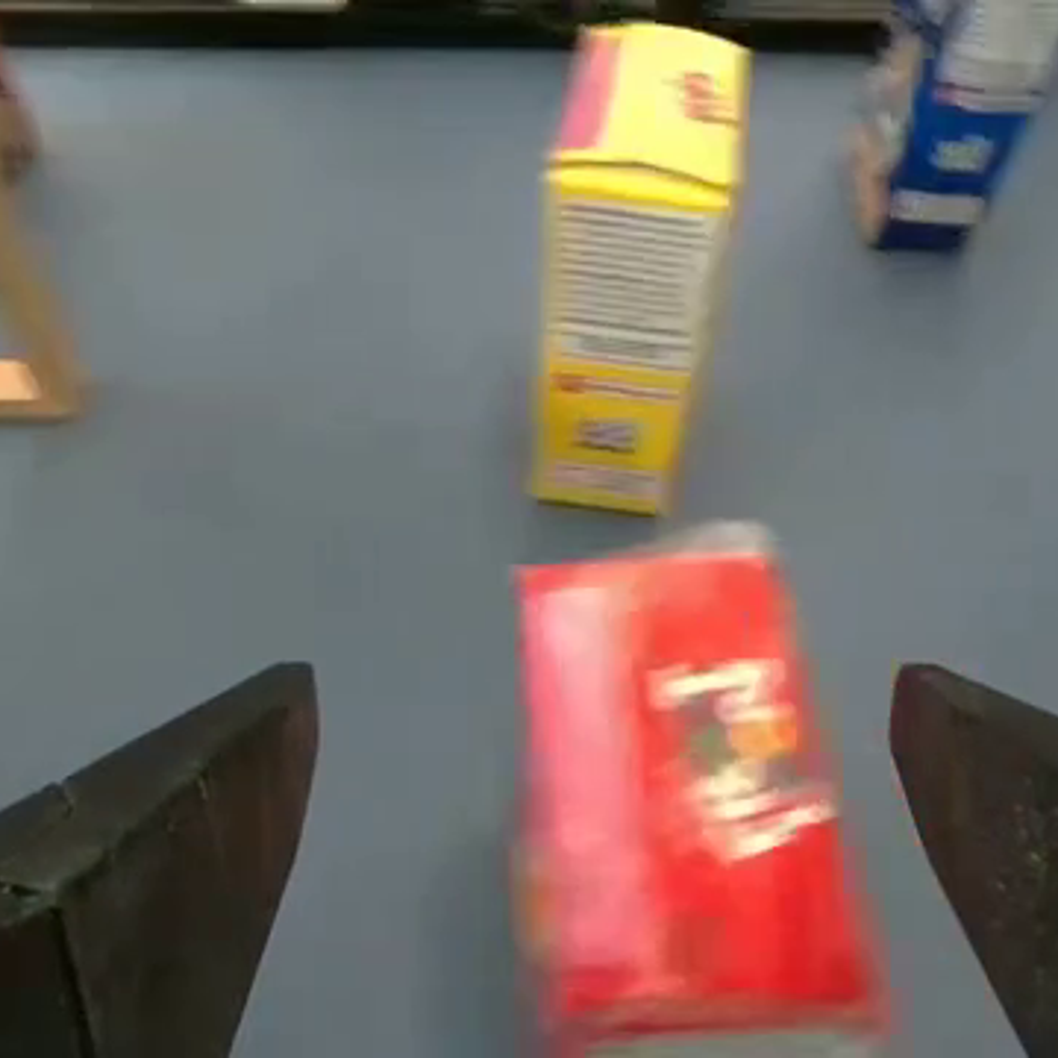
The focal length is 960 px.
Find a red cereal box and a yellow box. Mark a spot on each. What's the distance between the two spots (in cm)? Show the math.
Red cereal box: pixel (695, 900), depth ≈ 11.9 cm
Yellow box: pixel (648, 148), depth ≈ 21.6 cm
Offset in the image plane ≈ 13.5 cm
Depth offset = 21.6 - 11.9 = 9.7 cm
Distance = √(offset in the image plane² + depth offset²) = √(13.5² + 9.7²) = 16.6 cm
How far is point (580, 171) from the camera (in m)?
0.22
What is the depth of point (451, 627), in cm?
28.1
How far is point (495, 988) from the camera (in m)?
0.22
